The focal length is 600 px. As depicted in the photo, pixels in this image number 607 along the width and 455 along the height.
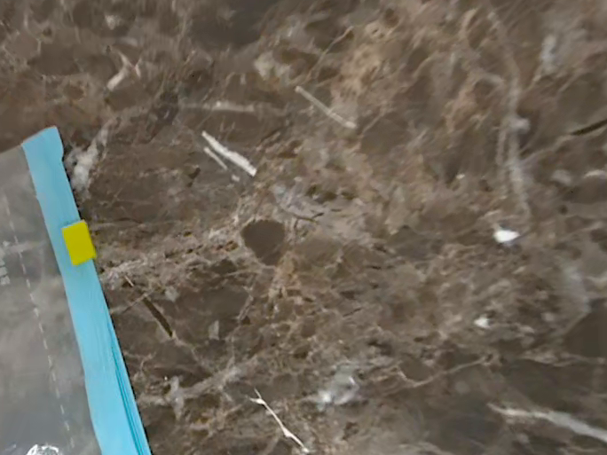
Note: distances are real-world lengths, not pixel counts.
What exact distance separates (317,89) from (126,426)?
14.2 cm

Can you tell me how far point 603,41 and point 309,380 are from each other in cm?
16.8

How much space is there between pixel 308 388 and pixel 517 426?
2.73 inches

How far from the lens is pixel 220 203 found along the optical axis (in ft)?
0.769

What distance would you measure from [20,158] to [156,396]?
4.06 inches

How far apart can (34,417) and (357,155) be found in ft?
0.506

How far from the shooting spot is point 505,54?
261 mm

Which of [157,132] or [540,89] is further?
[540,89]

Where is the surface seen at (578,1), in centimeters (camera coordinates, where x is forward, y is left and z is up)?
(26.9, -10.3, 8.5)

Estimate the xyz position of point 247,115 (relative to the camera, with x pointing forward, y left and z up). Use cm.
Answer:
(24.2, 2.4, 4.3)

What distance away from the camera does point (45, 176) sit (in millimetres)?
221

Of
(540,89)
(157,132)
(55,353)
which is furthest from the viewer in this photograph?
(540,89)

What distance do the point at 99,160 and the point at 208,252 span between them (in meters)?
0.056

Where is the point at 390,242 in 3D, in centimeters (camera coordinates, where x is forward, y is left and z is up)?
(24.1, -2.9, -0.4)

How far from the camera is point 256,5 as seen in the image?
0.251 metres

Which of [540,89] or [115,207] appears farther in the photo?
[540,89]

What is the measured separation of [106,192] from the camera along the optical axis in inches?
8.99

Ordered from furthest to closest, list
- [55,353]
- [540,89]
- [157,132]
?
[540,89] → [157,132] → [55,353]

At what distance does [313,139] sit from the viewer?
244 millimetres

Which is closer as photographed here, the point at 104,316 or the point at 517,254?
the point at 104,316

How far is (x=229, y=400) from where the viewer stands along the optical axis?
223 millimetres

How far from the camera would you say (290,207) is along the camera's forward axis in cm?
23.8

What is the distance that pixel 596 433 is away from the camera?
239 millimetres
